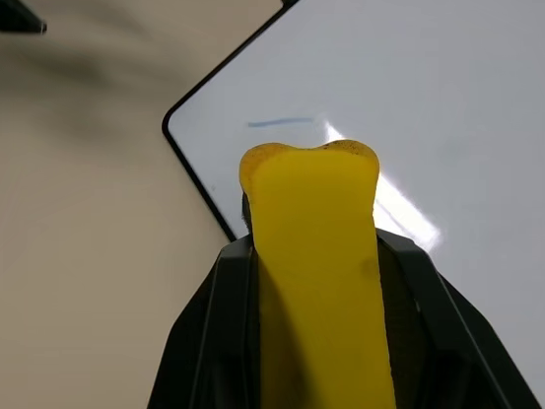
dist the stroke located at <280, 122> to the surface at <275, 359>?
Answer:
0.137 metres
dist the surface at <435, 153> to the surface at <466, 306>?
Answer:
0.105 metres
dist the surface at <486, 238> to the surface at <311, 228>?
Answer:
0.091 metres
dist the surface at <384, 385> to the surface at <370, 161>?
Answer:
0.051 metres
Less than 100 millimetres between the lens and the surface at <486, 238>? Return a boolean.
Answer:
false
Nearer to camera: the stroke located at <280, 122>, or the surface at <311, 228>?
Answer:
the surface at <311, 228>
